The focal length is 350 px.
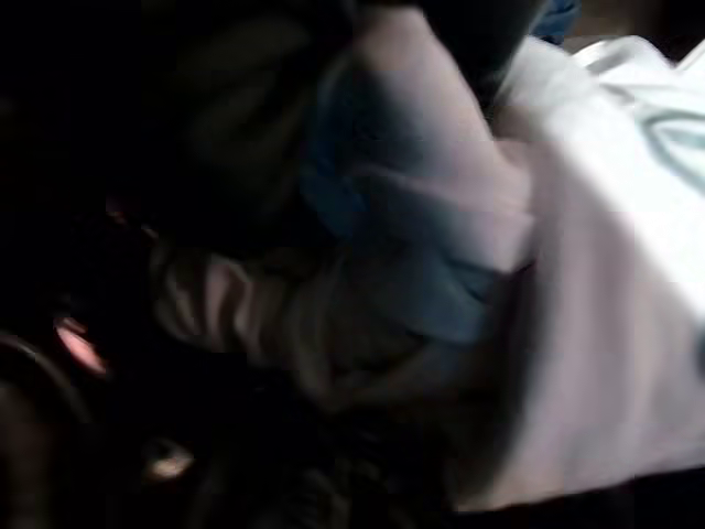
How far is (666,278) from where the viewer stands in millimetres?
76

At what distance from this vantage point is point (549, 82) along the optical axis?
0.287 ft

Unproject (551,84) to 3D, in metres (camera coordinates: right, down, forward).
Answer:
(0.054, -0.049, 0.087)

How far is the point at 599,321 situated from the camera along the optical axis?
0.228 ft

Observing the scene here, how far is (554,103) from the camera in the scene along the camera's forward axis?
0.09 m

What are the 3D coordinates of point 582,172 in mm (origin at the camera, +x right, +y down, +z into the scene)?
(51, -23, 73)

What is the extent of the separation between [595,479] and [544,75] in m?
0.10

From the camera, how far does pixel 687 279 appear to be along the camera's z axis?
0.08 metres

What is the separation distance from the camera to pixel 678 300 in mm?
76

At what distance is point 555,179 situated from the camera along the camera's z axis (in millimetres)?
69

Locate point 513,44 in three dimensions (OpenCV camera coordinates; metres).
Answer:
(0.035, -0.047, 0.069)

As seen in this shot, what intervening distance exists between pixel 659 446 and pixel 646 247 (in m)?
0.04

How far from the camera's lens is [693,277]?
0.257 ft

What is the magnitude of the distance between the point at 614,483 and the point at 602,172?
7.2cm

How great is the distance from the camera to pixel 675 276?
0.251 ft
